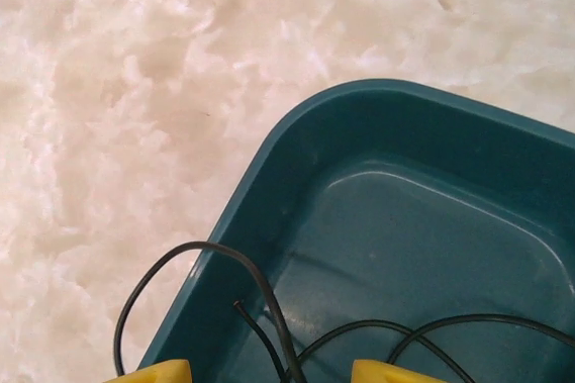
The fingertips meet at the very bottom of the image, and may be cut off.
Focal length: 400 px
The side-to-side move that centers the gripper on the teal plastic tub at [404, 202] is 7.1 cm to the right.
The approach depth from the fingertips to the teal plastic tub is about 12.5 cm.
